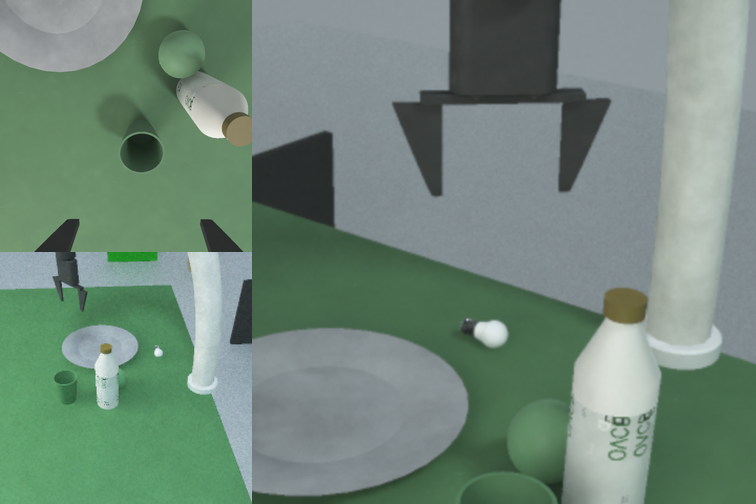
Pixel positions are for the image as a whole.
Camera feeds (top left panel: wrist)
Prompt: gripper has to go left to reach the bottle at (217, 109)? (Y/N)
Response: N

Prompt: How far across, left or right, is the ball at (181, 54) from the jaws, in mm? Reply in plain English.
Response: 54 mm right to line up with the ball at (181, 54).

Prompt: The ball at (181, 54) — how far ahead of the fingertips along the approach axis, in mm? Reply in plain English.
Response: 215 mm forward.

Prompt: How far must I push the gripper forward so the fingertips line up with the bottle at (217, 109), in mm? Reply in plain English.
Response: That'd be 122 mm.

